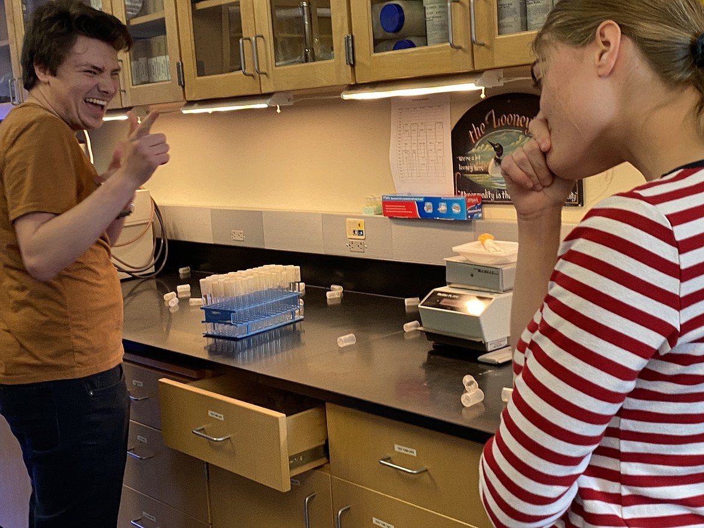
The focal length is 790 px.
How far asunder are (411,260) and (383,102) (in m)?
0.49

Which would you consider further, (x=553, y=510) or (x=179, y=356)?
(x=179, y=356)

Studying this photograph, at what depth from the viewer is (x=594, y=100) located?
0.81m

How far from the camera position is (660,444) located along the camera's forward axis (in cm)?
75

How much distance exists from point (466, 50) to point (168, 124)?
5.87 feet

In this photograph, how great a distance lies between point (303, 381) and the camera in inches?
66.1

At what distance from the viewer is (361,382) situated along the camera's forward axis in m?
1.65

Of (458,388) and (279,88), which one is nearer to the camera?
(458,388)

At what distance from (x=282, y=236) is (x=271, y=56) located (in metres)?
0.71

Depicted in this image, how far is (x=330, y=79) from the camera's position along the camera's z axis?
6.75ft

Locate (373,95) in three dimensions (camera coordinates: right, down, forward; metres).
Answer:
(0.06, -0.44, 2.06)

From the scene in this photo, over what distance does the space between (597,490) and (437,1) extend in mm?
1345

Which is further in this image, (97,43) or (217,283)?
(217,283)

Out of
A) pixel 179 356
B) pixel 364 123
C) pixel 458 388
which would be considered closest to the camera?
pixel 458 388

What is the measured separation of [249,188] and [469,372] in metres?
1.51

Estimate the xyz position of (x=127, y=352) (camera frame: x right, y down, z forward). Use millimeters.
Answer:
(-621, 246, 2186)

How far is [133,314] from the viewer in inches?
97.1

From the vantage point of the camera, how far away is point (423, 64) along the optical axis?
1849 millimetres

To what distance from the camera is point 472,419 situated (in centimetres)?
139

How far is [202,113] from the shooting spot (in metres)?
3.05

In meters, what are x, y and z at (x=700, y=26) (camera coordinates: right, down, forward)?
(0.35, -0.24, 0.78)

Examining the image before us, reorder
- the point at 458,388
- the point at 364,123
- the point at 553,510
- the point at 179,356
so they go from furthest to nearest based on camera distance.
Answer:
the point at 364,123 > the point at 179,356 > the point at 458,388 > the point at 553,510

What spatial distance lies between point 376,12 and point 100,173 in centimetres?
202
